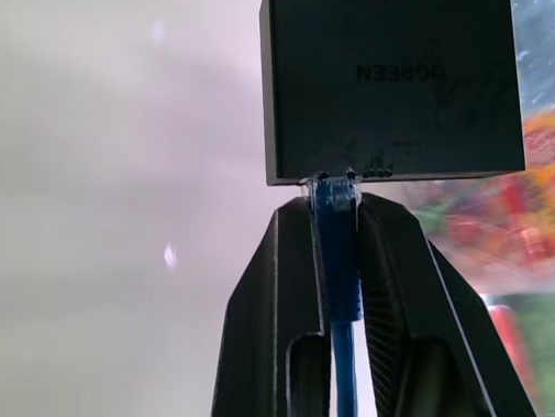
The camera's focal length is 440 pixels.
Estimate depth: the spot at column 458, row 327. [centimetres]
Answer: About 6.2 centimetres.
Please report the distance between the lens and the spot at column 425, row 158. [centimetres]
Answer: Estimated at 9.4 centimetres.
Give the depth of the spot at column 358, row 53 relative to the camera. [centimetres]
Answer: The camera is 9.4 centimetres from the spot at column 358, row 53.
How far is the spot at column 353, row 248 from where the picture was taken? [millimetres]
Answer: Roughly 90 millimetres from the viewpoint.
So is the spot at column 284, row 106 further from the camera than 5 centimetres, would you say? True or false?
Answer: True.
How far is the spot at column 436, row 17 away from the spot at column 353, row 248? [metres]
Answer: Best guess: 0.055 metres.
